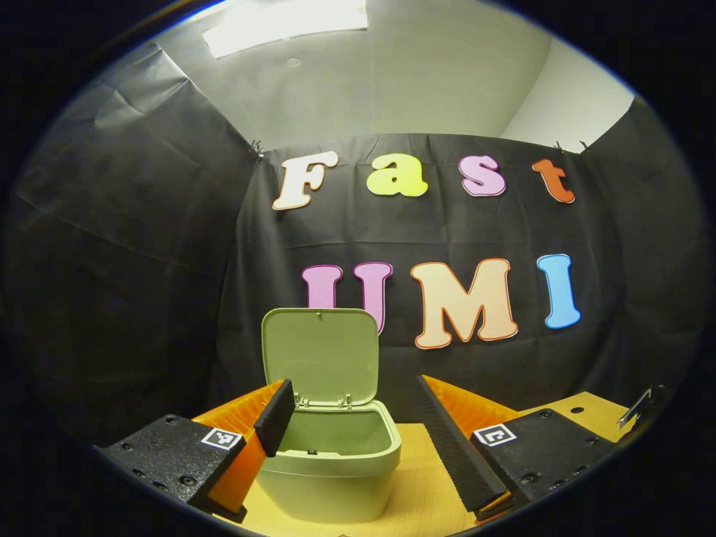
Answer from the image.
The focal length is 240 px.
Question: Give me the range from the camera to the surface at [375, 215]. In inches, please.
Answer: 32 in.

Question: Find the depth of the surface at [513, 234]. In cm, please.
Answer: 70 cm.

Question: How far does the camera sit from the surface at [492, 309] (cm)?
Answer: 66 cm.

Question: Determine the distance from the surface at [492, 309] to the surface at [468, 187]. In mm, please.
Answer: 506 mm.

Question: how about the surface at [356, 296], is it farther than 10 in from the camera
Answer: Yes.

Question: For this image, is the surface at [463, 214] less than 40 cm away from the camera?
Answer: No.

